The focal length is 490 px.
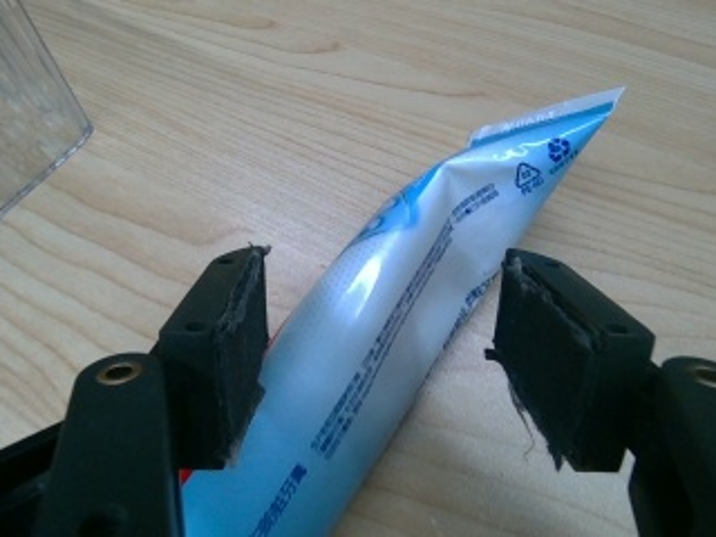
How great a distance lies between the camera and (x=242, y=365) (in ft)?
0.261

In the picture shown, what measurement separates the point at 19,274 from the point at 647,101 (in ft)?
0.787

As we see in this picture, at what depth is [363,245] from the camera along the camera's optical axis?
11.9 cm

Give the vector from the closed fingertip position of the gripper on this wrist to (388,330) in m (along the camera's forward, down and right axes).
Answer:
(0.004, 0.008, 0.002)

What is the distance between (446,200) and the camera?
128mm

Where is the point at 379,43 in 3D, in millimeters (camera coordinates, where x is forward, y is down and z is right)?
(209, -97, 9)

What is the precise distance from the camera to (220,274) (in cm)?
8.8

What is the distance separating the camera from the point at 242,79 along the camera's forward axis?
20.0cm

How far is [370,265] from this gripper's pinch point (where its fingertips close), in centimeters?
0.8

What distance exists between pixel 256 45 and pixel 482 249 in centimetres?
14.0

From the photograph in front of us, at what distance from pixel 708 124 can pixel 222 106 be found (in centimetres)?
18.8

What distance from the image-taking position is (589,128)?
128mm

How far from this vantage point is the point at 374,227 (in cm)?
12.1

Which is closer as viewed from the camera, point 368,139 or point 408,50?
point 368,139

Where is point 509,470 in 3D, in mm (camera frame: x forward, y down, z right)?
(133, 55, 41)

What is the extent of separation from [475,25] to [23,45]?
173mm

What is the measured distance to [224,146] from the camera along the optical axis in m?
0.183

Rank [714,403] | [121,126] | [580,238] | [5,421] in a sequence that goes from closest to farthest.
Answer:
[714,403] → [5,421] → [580,238] → [121,126]

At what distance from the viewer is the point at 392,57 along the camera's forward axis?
205 mm

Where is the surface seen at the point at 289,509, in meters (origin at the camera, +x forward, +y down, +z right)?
(0.098, 0.049, -0.014)

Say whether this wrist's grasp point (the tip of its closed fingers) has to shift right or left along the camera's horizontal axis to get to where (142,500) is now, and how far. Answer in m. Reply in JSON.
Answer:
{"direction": "left", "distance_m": 0.027}

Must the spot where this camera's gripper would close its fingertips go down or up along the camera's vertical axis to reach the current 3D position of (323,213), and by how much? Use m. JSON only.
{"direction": "up", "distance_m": 0.026}

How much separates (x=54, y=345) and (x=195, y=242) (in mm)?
54

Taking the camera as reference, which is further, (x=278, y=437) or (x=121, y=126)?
(x=121, y=126)

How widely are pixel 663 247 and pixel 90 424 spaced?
0.173m

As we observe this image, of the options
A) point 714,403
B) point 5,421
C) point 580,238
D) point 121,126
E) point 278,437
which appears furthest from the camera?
point 121,126

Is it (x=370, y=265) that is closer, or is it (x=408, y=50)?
(x=370, y=265)
